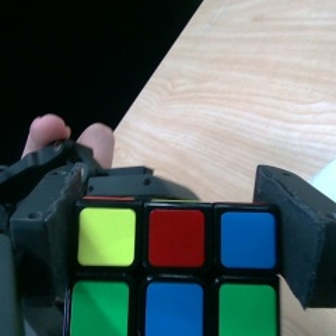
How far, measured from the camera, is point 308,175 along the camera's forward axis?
22.1 cm

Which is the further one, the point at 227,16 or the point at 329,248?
the point at 227,16

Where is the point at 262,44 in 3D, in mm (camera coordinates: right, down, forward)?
(100, -132, 332)

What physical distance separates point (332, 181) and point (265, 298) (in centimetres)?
15.2

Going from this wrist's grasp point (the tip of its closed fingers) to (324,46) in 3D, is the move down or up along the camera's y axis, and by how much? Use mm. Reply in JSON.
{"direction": "up", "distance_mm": 110}

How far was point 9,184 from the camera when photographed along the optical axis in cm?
14.6

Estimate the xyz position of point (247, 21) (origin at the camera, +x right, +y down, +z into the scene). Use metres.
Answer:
(0.095, -0.177, 0.376)

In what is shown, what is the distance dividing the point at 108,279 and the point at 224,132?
0.247 metres

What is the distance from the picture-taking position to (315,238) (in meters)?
0.070

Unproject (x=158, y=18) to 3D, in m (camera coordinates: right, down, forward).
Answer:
(-0.034, -0.523, 1.065)

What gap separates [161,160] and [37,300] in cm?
29.7

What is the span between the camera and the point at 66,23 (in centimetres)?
94.2

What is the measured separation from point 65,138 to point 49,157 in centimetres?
1.2

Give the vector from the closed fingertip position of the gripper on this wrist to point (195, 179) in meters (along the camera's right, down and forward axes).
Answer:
(0.027, 0.005, 0.191)

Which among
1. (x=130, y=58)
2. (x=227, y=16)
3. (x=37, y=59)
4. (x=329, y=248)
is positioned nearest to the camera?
(x=329, y=248)

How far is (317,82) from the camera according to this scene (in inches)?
10.09

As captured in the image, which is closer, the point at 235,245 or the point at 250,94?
the point at 235,245

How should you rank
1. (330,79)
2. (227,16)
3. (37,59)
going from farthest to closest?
(37,59) → (227,16) → (330,79)

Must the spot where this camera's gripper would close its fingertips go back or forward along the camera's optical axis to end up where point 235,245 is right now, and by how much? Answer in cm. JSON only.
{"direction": "back", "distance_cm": 2.9}

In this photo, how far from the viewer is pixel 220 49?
0.389 metres

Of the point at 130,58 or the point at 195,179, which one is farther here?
the point at 130,58

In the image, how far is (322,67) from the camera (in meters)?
0.259

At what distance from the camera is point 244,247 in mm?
83

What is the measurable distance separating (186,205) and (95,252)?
0.028 m

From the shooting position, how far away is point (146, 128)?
1.412 feet

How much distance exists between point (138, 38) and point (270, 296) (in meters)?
1.093

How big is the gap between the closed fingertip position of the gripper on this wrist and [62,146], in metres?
0.056
